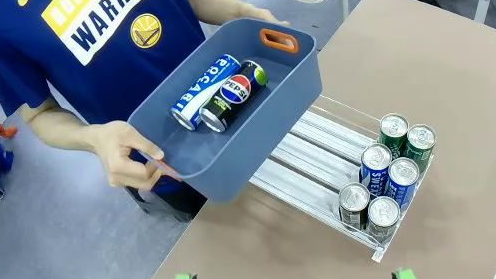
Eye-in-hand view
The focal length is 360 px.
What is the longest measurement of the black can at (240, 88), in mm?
About 131 millimetres
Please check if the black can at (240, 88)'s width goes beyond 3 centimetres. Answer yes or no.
Yes
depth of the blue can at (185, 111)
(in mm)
About 564 millimetres
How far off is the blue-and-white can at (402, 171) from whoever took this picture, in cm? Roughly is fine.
About 58 centimetres
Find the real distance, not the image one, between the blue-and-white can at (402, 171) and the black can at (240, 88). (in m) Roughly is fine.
About 0.30 metres
